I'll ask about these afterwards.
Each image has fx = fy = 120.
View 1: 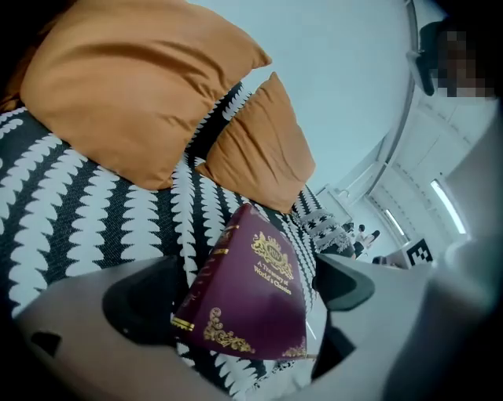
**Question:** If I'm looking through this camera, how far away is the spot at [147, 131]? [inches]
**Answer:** 4 inches

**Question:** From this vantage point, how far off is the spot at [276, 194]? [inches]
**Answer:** 17 inches

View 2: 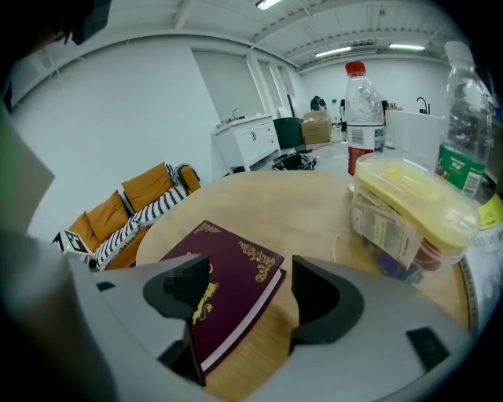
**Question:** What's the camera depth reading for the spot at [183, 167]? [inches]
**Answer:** 36 inches

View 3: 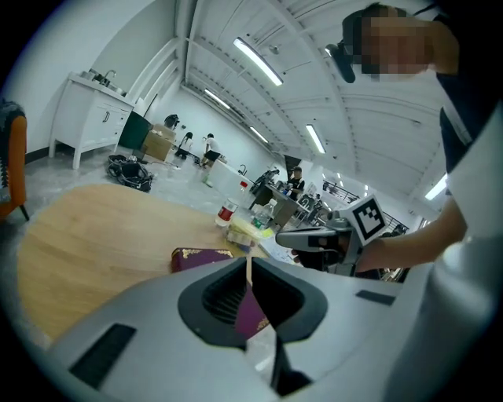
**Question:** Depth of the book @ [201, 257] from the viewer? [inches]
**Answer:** 10 inches

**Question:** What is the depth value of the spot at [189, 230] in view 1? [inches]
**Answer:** 6 inches

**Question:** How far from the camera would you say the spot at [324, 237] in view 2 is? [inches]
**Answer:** 6 inches

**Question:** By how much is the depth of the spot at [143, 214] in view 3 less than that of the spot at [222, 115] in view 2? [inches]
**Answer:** 58 inches

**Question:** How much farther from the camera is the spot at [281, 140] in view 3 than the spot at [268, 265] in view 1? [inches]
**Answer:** 178 inches

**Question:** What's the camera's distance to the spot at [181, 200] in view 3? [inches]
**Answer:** 54 inches

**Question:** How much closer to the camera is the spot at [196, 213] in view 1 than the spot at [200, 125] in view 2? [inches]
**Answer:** 51 inches

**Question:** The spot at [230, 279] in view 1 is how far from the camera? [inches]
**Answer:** 4 inches

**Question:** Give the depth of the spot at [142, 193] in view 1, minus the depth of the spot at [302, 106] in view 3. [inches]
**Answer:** -84 inches

